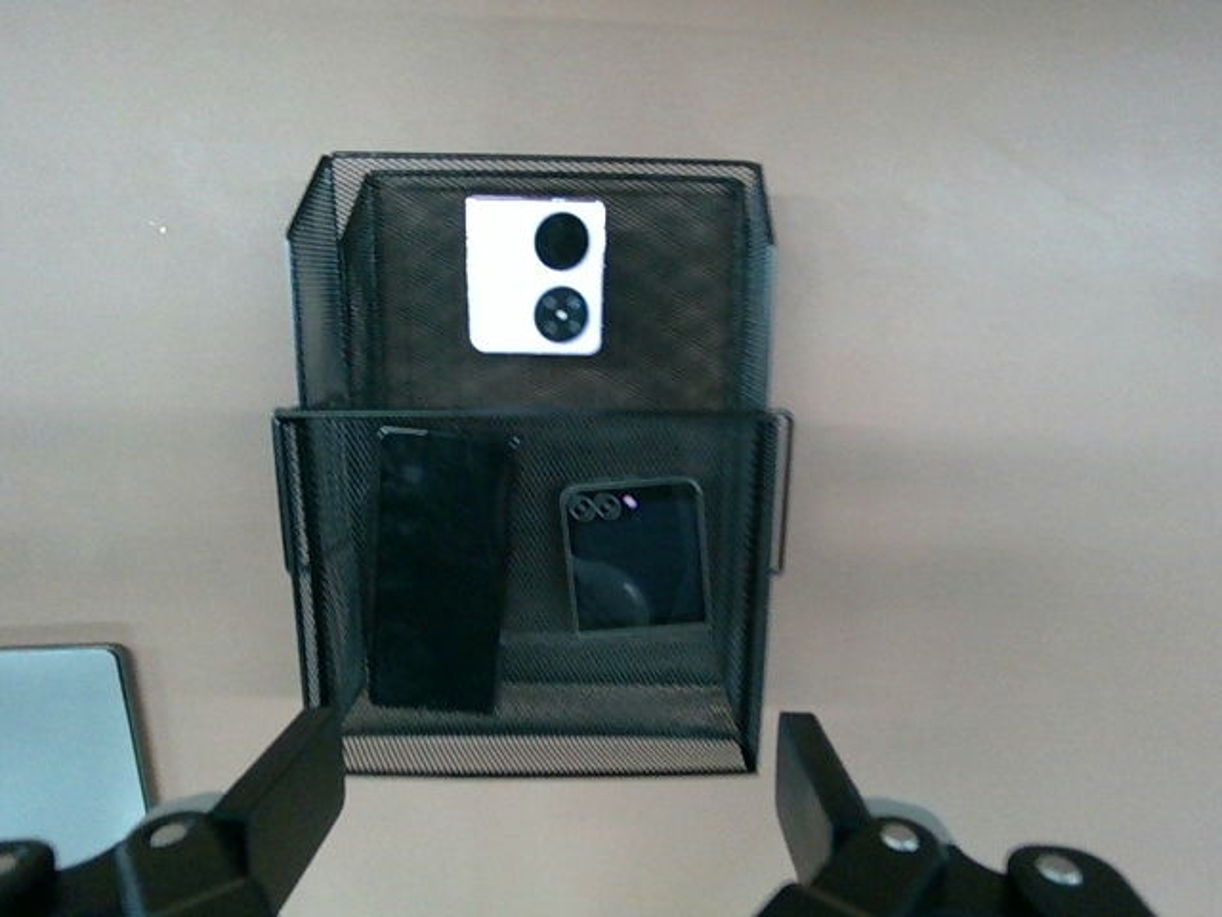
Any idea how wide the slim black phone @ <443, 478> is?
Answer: Approximately 7 centimetres.
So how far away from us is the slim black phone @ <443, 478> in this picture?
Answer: Around 38 centimetres.
